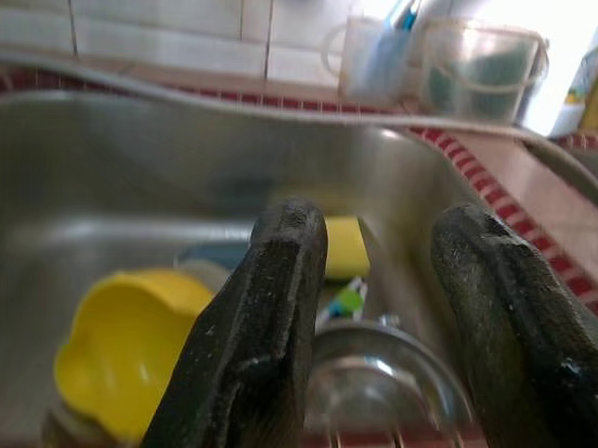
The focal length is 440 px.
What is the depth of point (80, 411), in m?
0.269
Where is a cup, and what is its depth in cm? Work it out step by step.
Position in the image: (120, 345)
Opposite edges: (87, 416), (161, 269)
Apparent size = sqrt((161 - 87)^2 + (416 - 269)^2) = 165 px
Physical size: about 9.8 cm
Distance = focal length * physical size / apparent size = 440 * 9.8 / 165 = 26.1 cm
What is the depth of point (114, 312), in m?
0.256
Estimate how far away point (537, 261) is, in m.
0.073
